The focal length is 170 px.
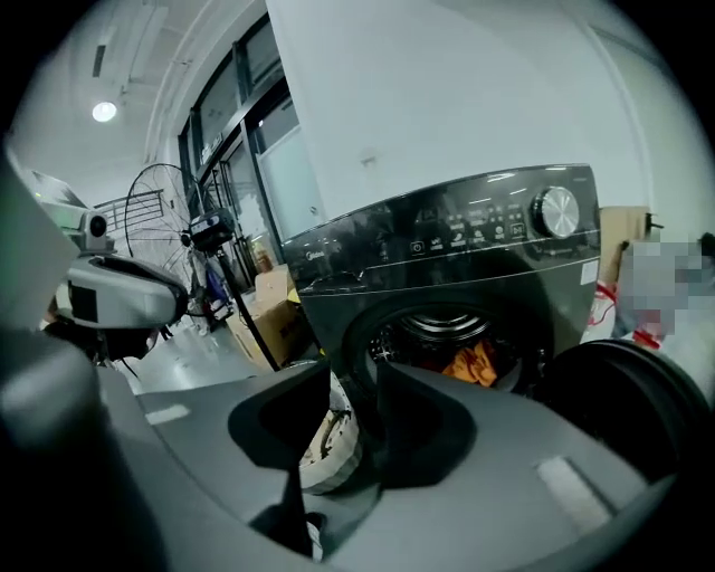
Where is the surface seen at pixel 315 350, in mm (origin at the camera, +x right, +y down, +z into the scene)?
(-318, 558, 1300)

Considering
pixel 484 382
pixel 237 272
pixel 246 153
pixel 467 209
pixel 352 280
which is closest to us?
pixel 467 209

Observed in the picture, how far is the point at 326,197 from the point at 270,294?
901mm

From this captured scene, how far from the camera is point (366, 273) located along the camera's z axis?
27.3cm

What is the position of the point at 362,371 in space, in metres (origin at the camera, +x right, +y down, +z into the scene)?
(0.020, 0.234, 0.410)

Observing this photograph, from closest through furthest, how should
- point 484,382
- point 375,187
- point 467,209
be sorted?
1. point 467,209
2. point 484,382
3. point 375,187

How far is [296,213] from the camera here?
1.601m

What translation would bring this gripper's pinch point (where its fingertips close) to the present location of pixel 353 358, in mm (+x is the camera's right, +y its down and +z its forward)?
(4, 134, 285)

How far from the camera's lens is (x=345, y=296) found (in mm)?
313

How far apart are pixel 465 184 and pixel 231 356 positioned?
7.387 feet

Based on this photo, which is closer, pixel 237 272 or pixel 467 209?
pixel 467 209

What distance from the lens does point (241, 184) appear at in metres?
1.750

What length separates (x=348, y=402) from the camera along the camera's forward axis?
0.382m

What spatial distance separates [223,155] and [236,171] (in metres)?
0.408

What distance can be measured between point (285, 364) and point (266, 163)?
2.011 metres

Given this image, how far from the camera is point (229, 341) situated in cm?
192.1

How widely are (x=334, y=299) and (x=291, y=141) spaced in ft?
5.913

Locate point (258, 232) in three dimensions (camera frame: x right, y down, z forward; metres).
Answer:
(-1.187, -0.602, 1.886)

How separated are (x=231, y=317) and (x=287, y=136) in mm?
1764

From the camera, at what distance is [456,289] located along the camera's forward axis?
21.8cm

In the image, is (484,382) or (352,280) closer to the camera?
(352,280)

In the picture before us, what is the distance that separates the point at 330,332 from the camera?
0.380 meters

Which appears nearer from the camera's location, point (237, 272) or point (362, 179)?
point (362, 179)

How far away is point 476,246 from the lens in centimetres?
18.7

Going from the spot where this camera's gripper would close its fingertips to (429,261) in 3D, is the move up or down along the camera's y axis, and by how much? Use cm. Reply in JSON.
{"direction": "up", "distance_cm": 8.0}

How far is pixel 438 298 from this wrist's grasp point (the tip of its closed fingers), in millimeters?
185

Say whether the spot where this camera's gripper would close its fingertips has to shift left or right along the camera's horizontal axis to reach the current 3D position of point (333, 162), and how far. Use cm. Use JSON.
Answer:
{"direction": "left", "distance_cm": 12.6}
